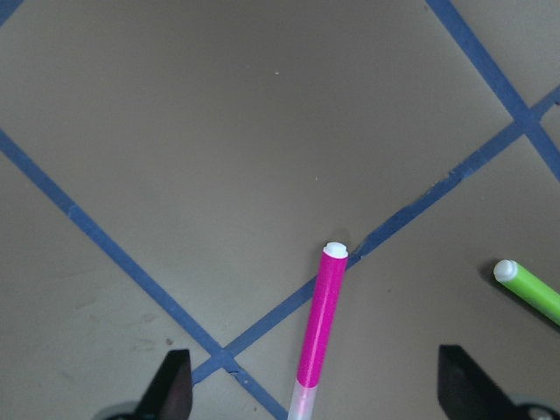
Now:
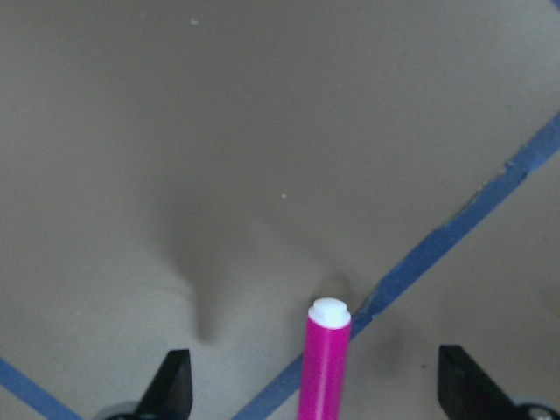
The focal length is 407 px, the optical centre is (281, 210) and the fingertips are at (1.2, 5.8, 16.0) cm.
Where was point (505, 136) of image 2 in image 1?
[450, 155]
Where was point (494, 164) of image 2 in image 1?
[442, 171]
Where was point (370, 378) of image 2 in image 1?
[356, 296]
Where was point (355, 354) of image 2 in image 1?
[348, 280]
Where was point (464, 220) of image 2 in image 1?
[421, 203]
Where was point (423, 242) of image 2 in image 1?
[396, 214]
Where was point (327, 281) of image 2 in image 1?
[336, 232]
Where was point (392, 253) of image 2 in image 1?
[377, 219]
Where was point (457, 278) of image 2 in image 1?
[414, 238]
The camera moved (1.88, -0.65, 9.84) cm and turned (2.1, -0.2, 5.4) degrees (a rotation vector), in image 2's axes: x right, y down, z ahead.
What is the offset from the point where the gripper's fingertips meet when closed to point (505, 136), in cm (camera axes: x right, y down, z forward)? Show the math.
Same point in image 1: (450, 155)
Lens distortion: small
Without the rotation = (450, 155) rotated by (-2.1, 0.2, -5.4) degrees = (446, 154)
Disparity in x = 446 - 505 = -59 px
Pixels from centre = 446 - 281 = 165 px
Depth = (focal length * move right - pixels from centre * move ahead) / disparity = (407 * 1.88 - 165 * 9.84) / (-59) = (765.16 - 1623.6) / (-59) = -858.44 / (-59) = 14.5 cm
Right of the camera = (x - centre x) * depth / focal length = (505 - 281) * 14.5 / 407 = 8.0 cm
Down from the camera = (y - centre y) * depth / focal length = (136 - 210) * 14.5 / 407 = -2.6 cm
Offset = (right, down, depth) - fingertips = (8.0, -2.6, 14.5) - (1.2, 5.8, 16.0) = (6.8, -8.4, -1.5) cm
Would the fingertips close on that exact spot? no
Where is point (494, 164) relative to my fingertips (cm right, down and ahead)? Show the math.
Same point in image 1: (442, 171)
Lens distortion: small
Without the rotation = (442, 171) rotated by (-2.1, 0.2, -5.4) degrees = (439, 171)
Disparity in x = 439 - 494 = -55 px
Pixels from centre = 439 - 281 = 158 px
Depth = (focal length * move right - pixels from centre * move ahead) / disparity = (407 * 1.88 - 158 * 9.84) / (-55) = (765.16 - 1554.72) / (-55) = -789.56 / (-55) = 14.4 cm
Right of the camera = (x - centre x) * depth / focal length = (494 - 281) * 14.4 / 407 = 7.5 cm
Down from the camera = (y - centre y) * depth / focal length = (164 - 210) * 14.4 / 407 = -1.6 cm
Offset = (right, down, depth) - fingertips = (7.5, -1.6, 14.4) - (1.2, 5.8, 16.0) = (6.3, -7.4, -1.6) cm
Would the fingertips close on that exact spot? no
